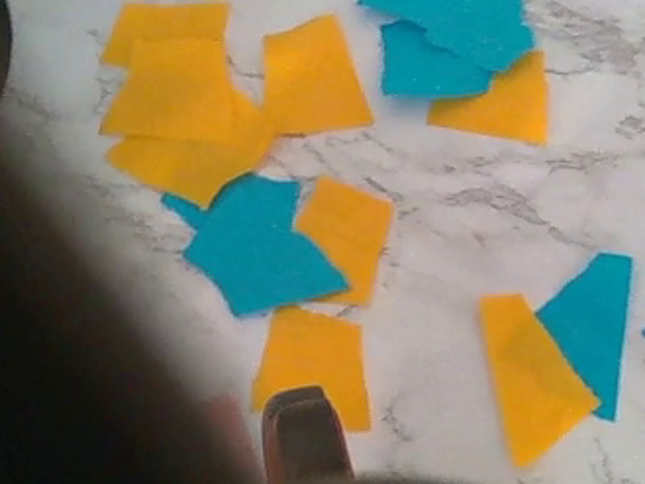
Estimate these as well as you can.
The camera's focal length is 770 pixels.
Point [87, 55] lies at roughly 0.398 metres from the camera.
Measured in 3D, the distance from point [32, 118] to point [614, 53] is 0.280 metres.
A string stretched from point [338, 96] to point [561, 359] would measure 0.158 metres.
Point [32, 118] sits 0.386 metres from the camera.
